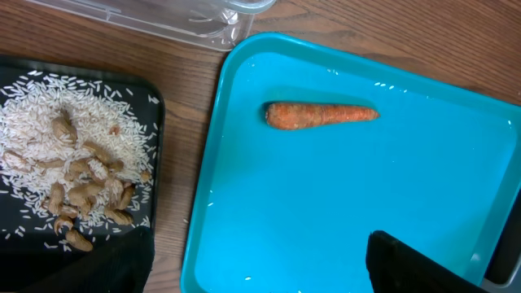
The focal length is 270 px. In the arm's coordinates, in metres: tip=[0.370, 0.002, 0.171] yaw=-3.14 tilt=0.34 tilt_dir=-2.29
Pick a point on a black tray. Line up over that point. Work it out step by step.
Black tray: pixel (31, 261)
Spot straight below the gripper: (220, 145)
Gap right in the picture ≈ -0.181 m
Gap up in the picture ≈ -0.109 m
Picture right, in the arm's axes = (cos(yaw), sin(yaw)) = (cos(-3.14), sin(-3.14)) = (-1.000, -0.002)
Picture up, in the arm's axes = (-sin(yaw), cos(yaw)) = (0.002, -1.000)
Move = gap right * picture right + gap up * picture up = -0.181 * (-1.000, -0.002) + (-0.109) * (0.002, -1.000) = (0.181, 0.109) m
New position = tip + move = (0.370, 0.002) + (0.181, 0.109) = (0.551, 0.111) m
Distance to move = sqrt(0.181^2 + 0.109^2) = 0.211 m
Already lined up (within 0.02 m)? 0.211 >= 0.02, so no
